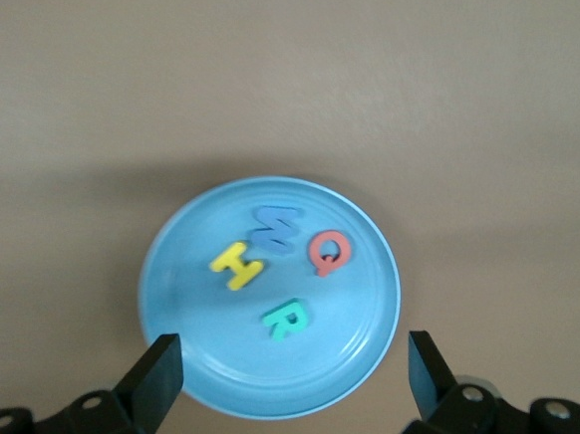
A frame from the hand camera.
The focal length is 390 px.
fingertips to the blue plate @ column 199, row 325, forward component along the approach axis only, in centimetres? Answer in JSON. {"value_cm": 14.2}
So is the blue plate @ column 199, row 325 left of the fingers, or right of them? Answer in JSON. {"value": "left"}
